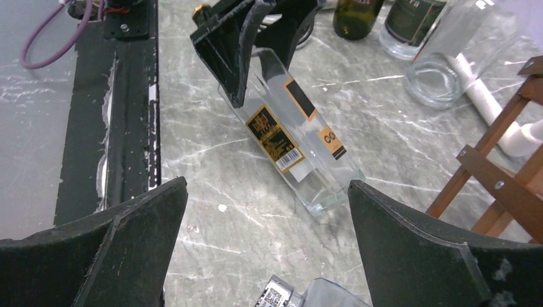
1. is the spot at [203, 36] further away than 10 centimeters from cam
yes
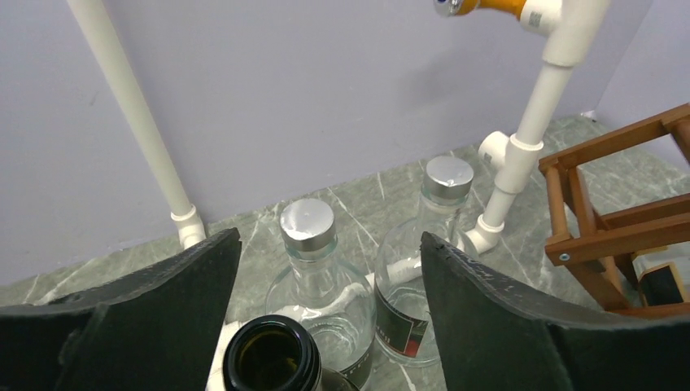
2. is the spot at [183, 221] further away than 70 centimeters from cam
no
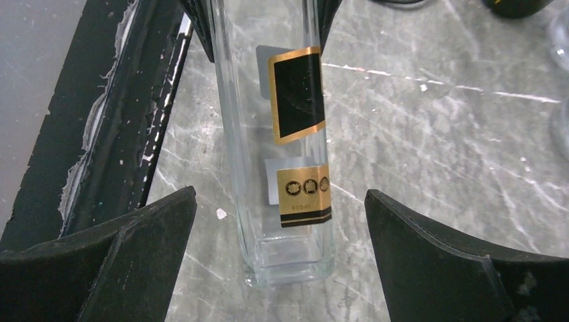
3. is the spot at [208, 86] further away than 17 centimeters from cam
yes
